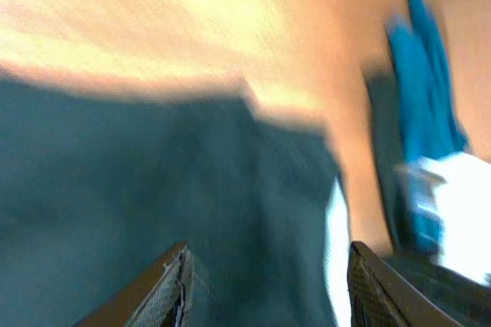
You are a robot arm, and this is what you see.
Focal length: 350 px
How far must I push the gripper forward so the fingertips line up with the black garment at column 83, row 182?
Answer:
11.5 centimetres
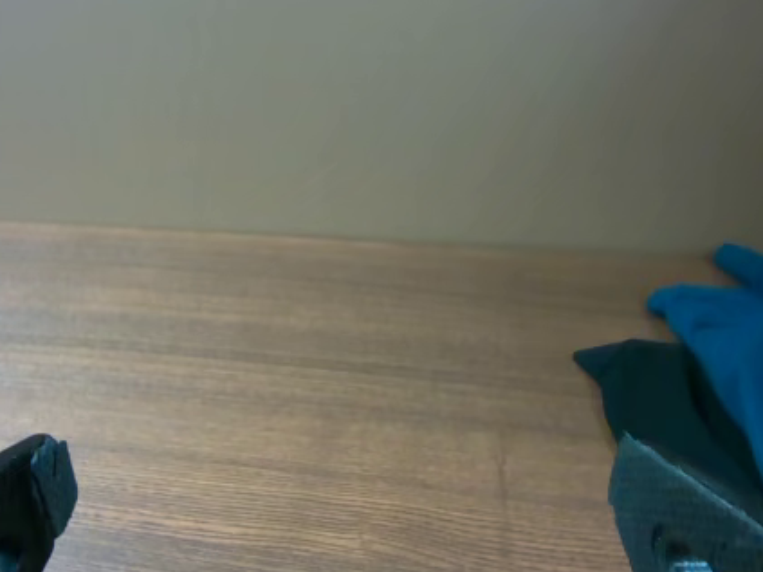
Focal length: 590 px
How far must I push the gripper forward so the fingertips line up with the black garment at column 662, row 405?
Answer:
22.4 centimetres
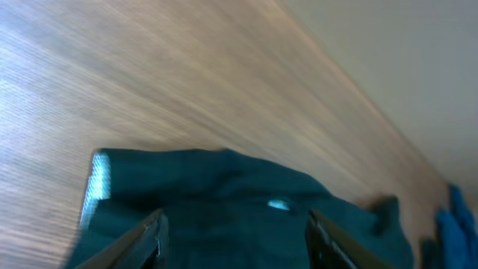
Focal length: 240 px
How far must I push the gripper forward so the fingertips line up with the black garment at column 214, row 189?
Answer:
11.7 centimetres
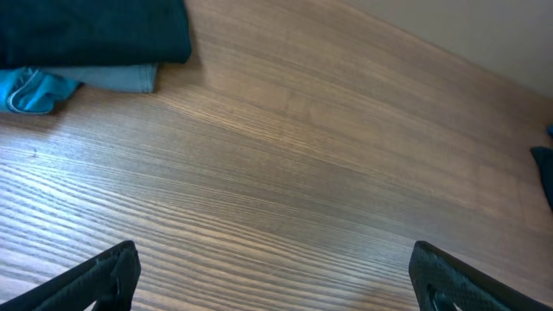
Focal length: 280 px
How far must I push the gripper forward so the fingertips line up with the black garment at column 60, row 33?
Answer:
21.4 centimetres
